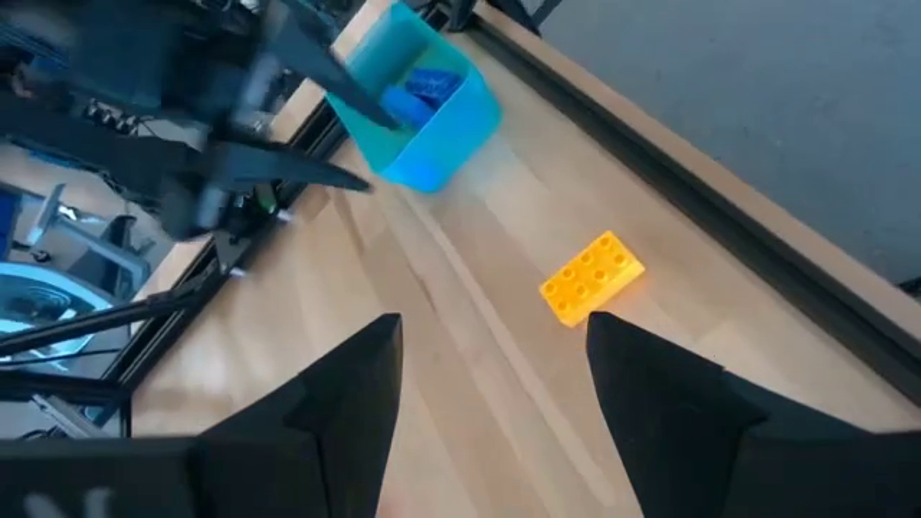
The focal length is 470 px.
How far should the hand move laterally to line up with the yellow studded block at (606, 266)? Right by 3.4 in
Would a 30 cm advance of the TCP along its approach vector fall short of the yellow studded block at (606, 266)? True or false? False
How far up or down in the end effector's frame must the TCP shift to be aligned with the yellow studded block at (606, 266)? Down by 2.3 in
